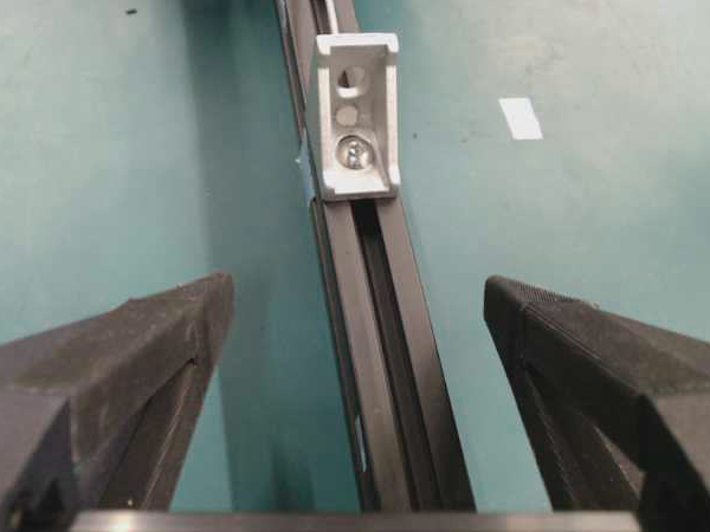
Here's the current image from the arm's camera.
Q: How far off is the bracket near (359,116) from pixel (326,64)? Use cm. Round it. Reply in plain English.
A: Around 2 cm.
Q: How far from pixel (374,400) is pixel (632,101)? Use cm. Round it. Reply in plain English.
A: The distance is about 17 cm.
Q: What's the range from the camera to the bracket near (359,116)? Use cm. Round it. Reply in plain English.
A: Roughly 18 cm.
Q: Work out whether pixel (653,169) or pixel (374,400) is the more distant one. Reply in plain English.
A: Pixel (653,169) is the more distant one.
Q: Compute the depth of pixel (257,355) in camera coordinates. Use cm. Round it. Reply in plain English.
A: About 19 cm from the camera.
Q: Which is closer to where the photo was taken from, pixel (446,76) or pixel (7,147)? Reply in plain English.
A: Should be pixel (7,147).
